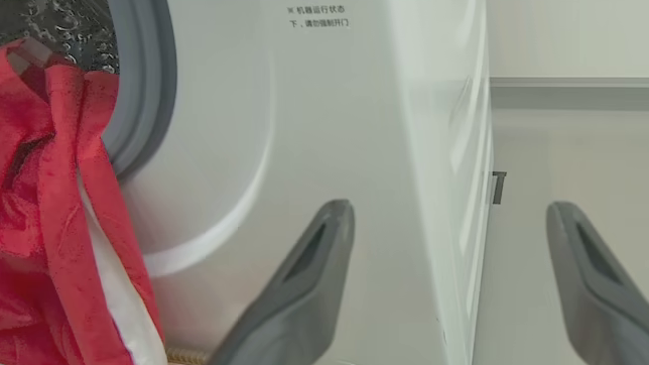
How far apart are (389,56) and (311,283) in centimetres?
17.9

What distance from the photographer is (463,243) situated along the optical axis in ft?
1.430

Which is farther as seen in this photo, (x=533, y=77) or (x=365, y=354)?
(x=533, y=77)

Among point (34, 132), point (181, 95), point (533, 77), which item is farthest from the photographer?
point (533, 77)

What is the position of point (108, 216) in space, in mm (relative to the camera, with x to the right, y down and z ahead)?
(-146, 24, 374)

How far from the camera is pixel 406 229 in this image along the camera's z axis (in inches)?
12.03

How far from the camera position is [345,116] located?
0.269 meters

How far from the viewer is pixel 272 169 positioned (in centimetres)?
30.8

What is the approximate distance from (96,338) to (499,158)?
0.660m

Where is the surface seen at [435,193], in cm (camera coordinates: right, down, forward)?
(7.2, 0.7, 31.6)

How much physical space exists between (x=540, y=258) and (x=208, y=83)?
0.503m

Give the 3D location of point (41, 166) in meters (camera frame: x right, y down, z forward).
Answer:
(-0.191, -0.010, 0.384)

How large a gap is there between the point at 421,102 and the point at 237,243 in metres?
0.165

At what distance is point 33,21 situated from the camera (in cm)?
66.8

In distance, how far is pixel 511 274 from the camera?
0.617 metres

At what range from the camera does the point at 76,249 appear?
374mm

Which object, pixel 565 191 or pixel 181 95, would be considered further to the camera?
pixel 565 191

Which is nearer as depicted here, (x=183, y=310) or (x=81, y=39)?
(x=183, y=310)

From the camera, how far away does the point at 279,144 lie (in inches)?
11.61

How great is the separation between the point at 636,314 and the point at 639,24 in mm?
862

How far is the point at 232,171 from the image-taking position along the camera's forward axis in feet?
1.125

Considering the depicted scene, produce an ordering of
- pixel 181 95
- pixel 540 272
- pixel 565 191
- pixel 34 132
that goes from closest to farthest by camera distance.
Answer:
pixel 181 95
pixel 34 132
pixel 540 272
pixel 565 191

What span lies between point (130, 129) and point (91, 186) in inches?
2.04
